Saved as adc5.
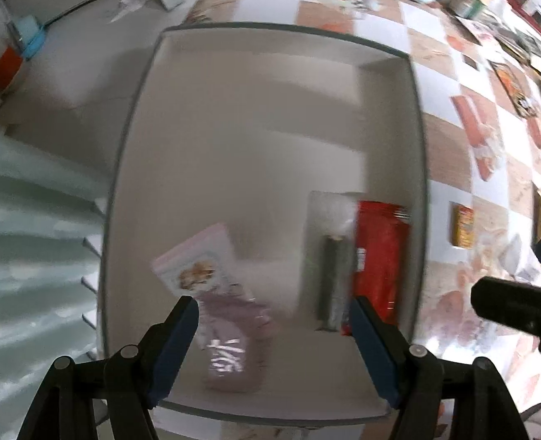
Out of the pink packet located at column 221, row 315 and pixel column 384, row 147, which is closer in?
the pink packet located at column 221, row 315
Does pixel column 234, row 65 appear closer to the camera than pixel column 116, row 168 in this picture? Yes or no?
no
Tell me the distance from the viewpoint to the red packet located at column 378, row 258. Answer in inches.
6.3 inches
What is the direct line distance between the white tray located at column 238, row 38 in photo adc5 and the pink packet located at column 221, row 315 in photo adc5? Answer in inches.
8.4 inches
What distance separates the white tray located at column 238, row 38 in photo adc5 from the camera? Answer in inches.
6.9 inches
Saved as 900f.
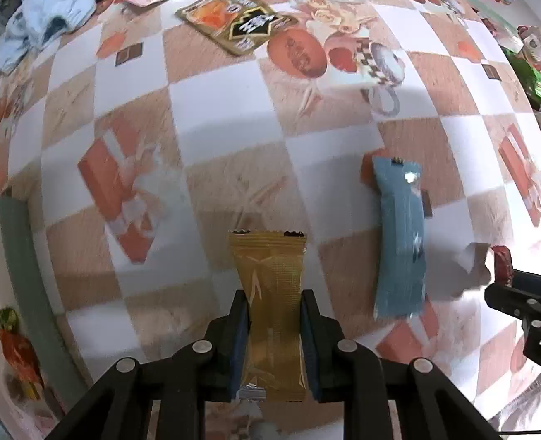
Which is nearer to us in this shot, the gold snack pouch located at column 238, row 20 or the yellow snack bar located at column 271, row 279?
the yellow snack bar
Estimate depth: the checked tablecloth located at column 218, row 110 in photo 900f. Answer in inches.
6.0 inches
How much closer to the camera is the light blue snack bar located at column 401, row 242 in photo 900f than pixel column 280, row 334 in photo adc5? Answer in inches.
1.3 inches
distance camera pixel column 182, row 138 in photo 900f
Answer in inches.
5.9 inches
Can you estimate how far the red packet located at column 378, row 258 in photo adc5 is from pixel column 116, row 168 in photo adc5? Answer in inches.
7.5 inches
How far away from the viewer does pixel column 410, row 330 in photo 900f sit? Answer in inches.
5.8 inches
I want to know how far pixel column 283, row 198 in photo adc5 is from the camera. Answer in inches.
7.0 inches
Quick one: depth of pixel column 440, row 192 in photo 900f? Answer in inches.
6.0 inches
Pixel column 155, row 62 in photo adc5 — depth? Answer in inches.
6.5 inches
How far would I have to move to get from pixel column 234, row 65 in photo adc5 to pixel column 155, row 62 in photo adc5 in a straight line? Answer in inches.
2.6 inches
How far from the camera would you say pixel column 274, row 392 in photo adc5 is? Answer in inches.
6.3 inches
